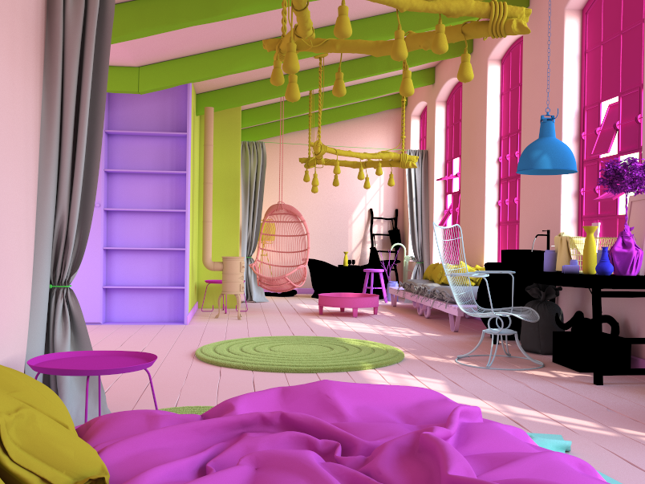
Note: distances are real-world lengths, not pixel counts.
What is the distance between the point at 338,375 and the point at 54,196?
8.40 ft

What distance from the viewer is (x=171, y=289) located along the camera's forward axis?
891cm

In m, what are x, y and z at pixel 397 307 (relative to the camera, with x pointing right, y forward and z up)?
(1.22, 11.53, -1.07)

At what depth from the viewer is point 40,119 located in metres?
4.08

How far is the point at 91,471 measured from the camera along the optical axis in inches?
75.7

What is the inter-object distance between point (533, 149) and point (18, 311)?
4410 mm

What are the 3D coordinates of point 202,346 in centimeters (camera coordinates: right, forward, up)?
(-113, 670, -98)

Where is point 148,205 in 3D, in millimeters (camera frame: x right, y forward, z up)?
(-2164, 8877, 449)

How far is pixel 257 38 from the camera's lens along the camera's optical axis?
788 centimetres

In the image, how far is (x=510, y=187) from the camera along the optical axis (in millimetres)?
9422

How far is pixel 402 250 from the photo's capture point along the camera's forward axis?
14579 mm

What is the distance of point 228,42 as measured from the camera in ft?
25.6

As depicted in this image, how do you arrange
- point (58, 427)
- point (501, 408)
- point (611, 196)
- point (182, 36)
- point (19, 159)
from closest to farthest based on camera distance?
1. point (58, 427)
2. point (19, 159)
3. point (501, 408)
4. point (611, 196)
5. point (182, 36)

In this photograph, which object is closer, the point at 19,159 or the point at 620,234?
the point at 19,159

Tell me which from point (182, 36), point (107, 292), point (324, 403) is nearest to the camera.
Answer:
point (324, 403)

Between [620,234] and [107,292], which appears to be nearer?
[620,234]

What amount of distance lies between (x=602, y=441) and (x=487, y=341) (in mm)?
3869

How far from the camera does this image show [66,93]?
4.11m

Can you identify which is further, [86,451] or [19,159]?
[19,159]

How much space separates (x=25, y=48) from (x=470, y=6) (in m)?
2.50

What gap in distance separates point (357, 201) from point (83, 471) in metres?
12.7

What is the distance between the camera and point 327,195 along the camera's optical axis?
1440cm

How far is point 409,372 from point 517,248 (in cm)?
401
